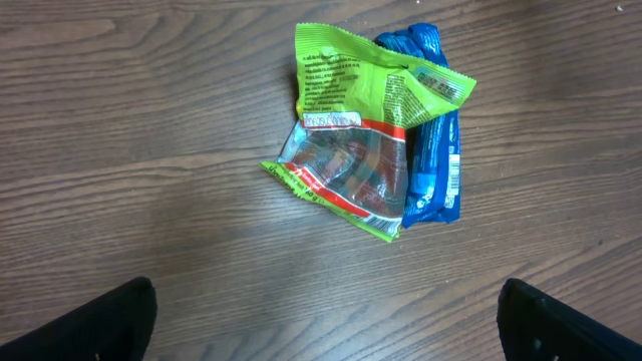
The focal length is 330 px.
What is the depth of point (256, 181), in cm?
28.7
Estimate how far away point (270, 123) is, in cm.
29.0
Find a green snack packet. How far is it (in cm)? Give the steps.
Pixel: (375, 90)
Edges: (311, 201), (388, 50)
Size in pixels = √((388 - 311)² + (201 - 50)²) = 169 px
True size ≈ 12.8 cm
Distance = focal length · true size / size in pixels = 330 · 12.8 / 169 = 25.0 cm
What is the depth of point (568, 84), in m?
0.35
